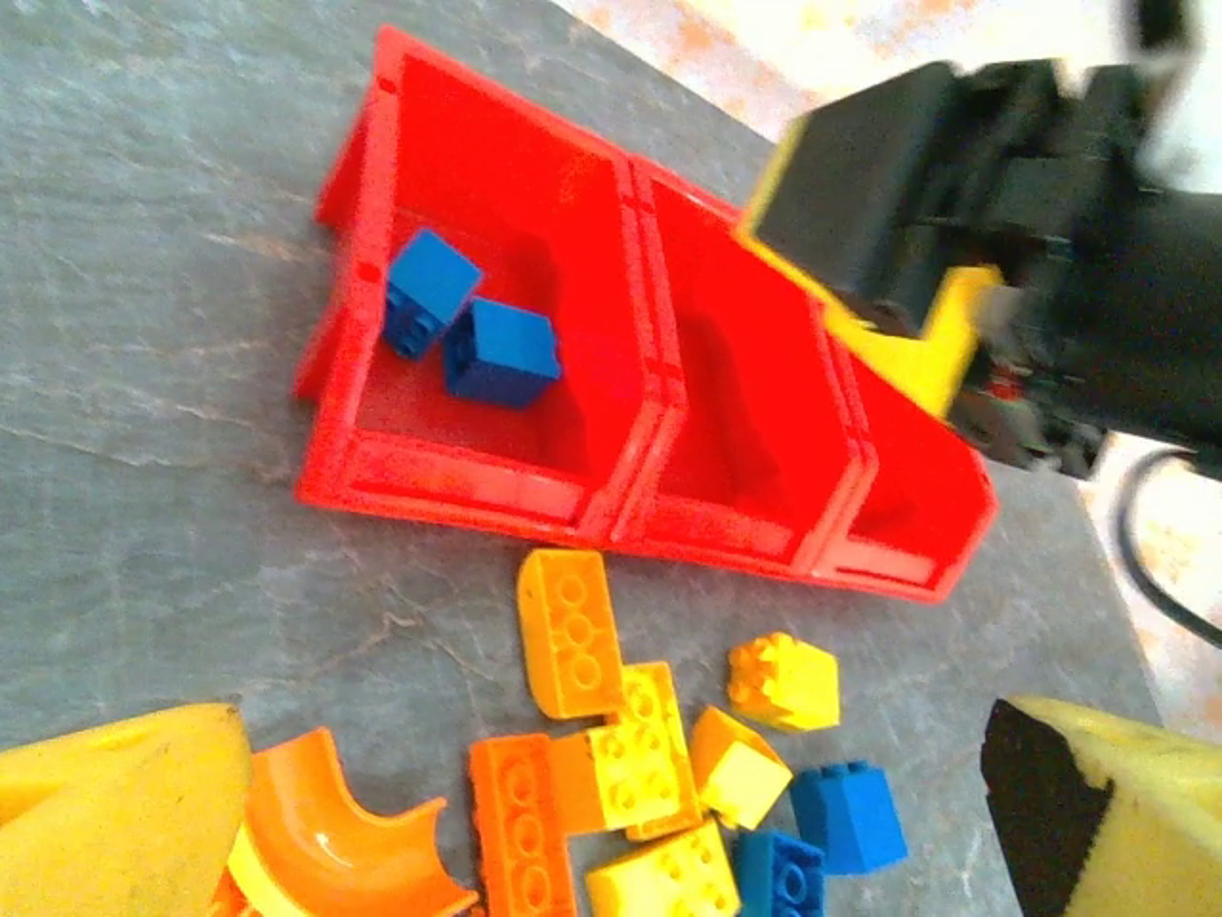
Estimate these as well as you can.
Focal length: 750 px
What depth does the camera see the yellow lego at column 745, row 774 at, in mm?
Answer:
303 millimeters
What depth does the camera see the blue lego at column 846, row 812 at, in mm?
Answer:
323 millimeters
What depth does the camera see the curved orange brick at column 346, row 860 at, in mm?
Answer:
215 millimeters
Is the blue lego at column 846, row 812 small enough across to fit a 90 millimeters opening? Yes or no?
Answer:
yes
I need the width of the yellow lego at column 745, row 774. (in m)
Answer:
0.040 meters
